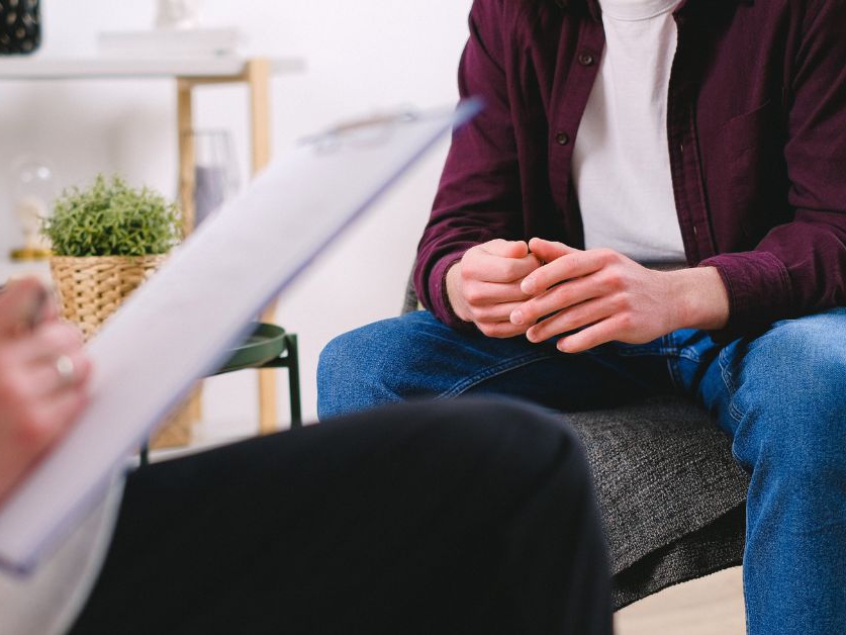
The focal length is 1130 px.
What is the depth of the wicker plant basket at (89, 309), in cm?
142.6
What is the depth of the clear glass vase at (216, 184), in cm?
232.2
